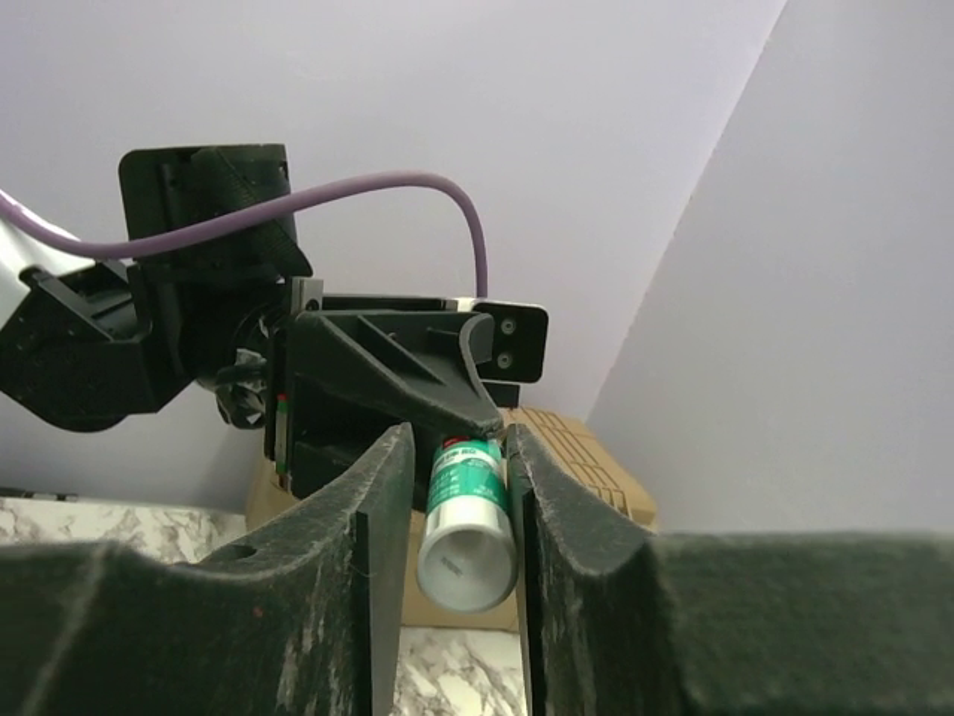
the glue stick distance (gripper tips): 4 centimeters
